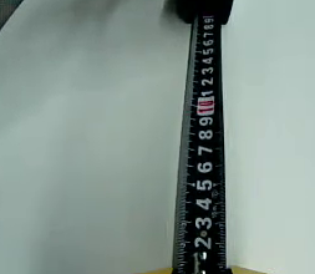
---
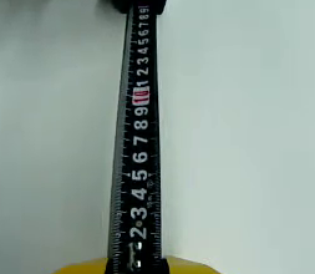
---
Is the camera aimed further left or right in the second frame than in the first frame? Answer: right
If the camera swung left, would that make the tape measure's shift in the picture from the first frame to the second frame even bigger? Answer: no
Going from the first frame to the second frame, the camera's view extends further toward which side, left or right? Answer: right
